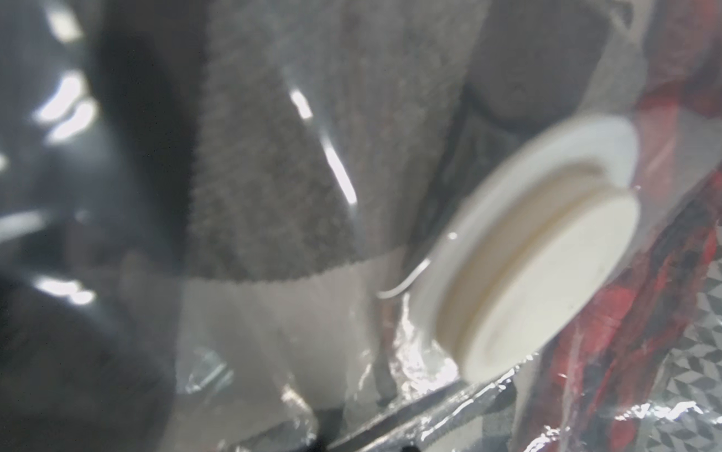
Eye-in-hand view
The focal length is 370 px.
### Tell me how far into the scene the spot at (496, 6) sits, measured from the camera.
It's 7.0 centimetres away.

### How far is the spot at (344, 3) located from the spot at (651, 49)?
~9.7 centimetres

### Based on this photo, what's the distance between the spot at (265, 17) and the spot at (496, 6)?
I get 4.4 centimetres.

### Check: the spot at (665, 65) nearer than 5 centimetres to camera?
No

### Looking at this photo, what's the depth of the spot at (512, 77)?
Roughly 7.7 centimetres from the viewpoint.

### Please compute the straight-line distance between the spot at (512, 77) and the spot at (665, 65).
They're about 6.8 centimetres apart.

